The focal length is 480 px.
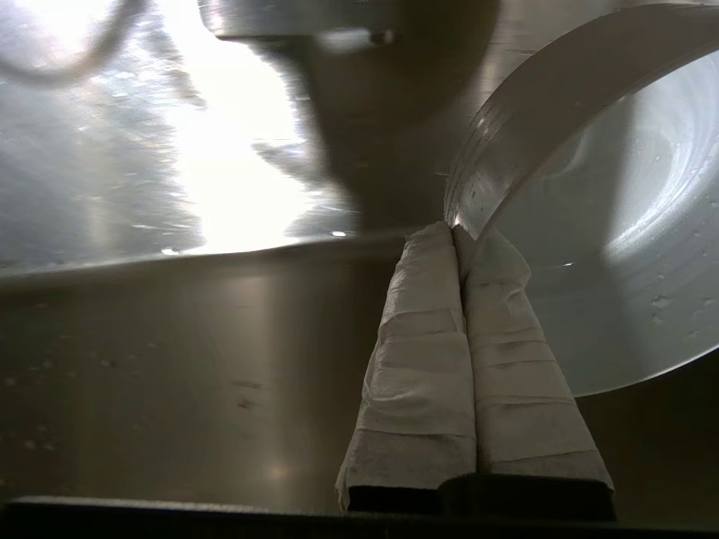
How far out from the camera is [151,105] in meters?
0.208

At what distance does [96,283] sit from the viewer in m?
0.255

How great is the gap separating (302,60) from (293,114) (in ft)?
0.078

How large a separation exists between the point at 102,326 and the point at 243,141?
0.122 metres

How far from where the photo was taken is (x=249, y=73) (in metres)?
0.204

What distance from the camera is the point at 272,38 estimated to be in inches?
7.77

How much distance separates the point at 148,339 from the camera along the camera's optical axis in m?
0.275

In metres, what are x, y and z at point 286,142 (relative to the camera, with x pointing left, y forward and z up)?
(0.033, 0.229, 0.059)

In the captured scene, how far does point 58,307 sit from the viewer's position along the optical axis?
0.807 feet

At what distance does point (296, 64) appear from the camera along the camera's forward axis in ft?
0.670

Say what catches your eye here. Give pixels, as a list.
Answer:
- pale blue-white bowl (675, 224)

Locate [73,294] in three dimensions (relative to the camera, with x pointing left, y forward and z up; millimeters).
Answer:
(138, 249, -12)

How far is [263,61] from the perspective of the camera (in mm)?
202

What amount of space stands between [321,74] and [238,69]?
0.112 feet
